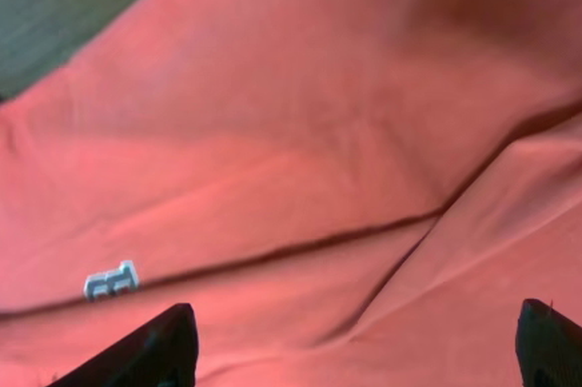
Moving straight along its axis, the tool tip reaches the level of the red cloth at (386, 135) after 140 mm.
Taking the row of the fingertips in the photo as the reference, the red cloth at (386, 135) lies above it.
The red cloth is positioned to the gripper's right.
